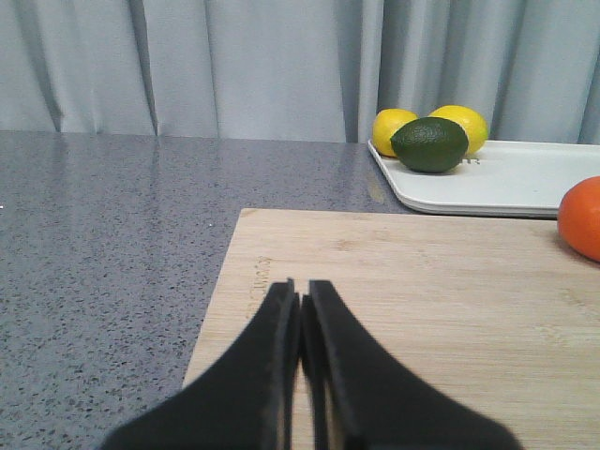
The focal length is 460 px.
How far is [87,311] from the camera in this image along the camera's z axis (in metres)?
0.269

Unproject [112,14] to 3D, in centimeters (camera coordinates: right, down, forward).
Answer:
(-24.7, -24.9, 60.9)

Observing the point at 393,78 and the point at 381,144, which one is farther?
the point at 393,78

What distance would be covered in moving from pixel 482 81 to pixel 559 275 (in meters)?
0.450

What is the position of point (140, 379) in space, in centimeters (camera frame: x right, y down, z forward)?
(-7.6, 8.3, 22.0)

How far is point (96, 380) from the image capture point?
8.61 inches

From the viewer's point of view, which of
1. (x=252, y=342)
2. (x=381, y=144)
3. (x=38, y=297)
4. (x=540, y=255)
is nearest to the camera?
(x=252, y=342)

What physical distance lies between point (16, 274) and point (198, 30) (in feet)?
1.397

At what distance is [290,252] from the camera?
12.39 inches

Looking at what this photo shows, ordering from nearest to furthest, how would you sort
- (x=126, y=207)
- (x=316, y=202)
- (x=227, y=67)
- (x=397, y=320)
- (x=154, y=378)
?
1. (x=154, y=378)
2. (x=397, y=320)
3. (x=126, y=207)
4. (x=316, y=202)
5. (x=227, y=67)

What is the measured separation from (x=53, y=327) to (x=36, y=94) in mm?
513

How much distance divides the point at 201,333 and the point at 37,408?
7.5cm

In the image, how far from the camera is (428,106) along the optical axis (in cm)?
72.9

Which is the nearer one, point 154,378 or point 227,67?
point 154,378

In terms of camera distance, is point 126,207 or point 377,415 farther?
point 126,207

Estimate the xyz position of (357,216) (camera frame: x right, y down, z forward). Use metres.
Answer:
(0.047, 0.010, 0.383)

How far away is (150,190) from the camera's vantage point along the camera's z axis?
1.537 ft

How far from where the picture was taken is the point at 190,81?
25.69 inches

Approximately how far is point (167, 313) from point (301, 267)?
3.39 inches

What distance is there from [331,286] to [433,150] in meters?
0.433

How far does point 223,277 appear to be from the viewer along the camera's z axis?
0.279 metres

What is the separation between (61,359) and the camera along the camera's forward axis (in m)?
0.231

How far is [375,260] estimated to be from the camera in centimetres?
31.3
